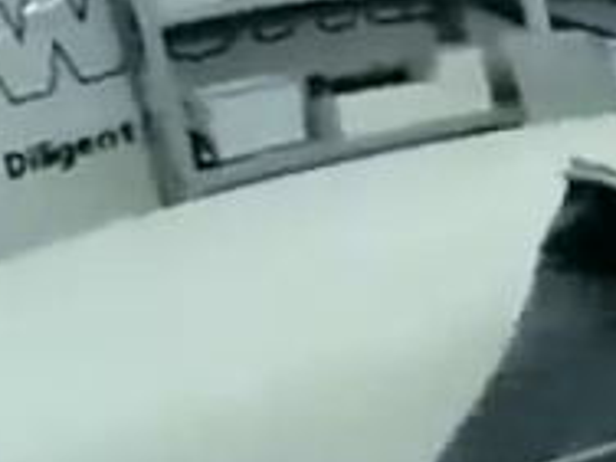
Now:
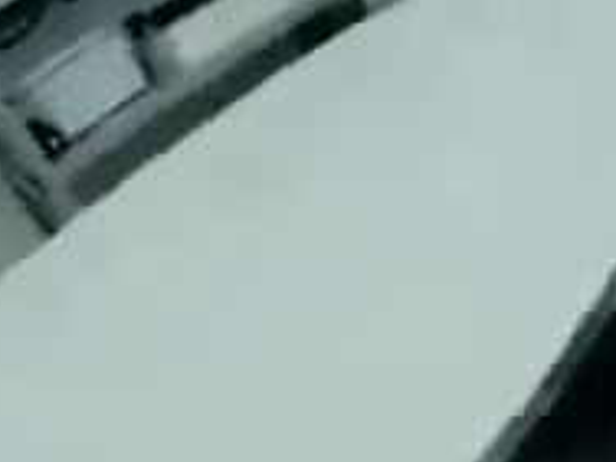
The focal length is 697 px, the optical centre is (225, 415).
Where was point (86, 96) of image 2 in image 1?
[249, 127]
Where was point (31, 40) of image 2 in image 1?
[217, 61]
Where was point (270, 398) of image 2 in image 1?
[302, 301]
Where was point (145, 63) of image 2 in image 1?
[311, 120]
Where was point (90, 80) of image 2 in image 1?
[257, 114]
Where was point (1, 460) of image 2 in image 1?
[73, 312]
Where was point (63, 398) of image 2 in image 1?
[142, 288]
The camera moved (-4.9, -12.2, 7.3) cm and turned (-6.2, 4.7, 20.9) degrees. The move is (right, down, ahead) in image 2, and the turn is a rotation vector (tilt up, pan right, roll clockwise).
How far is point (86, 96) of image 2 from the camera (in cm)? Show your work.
Same point in image 1: (249, 127)
Lens distortion: too large to triangulate
Depth by eye ≈ 218.0 cm
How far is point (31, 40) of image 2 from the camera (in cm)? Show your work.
Same point in image 1: (217, 61)
Lens distortion: too large to triangulate
Depth by eye ≈ 237.4 cm
